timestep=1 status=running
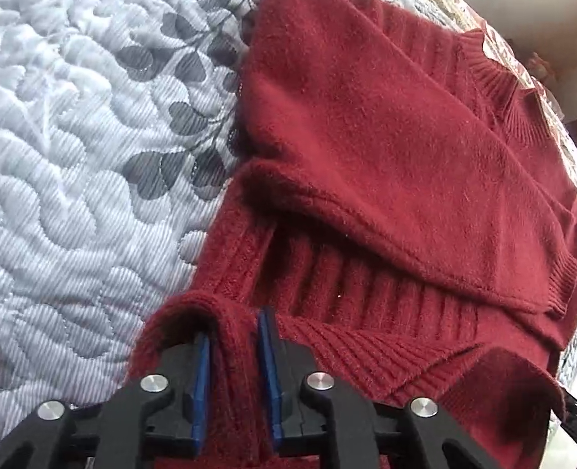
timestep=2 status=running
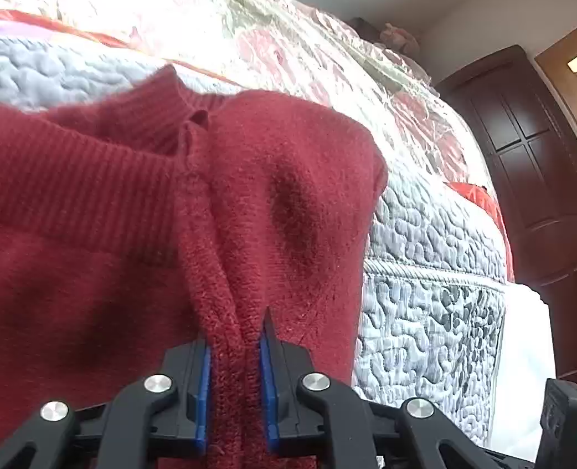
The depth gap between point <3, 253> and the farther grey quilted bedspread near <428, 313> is 8.0 inches.
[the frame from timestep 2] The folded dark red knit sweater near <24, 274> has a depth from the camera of 5.2 inches.
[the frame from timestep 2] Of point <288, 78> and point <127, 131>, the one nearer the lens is point <127, 131>.
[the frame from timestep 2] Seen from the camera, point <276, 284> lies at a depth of 5.2 inches.
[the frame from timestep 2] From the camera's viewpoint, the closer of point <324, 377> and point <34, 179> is point <324, 377>.
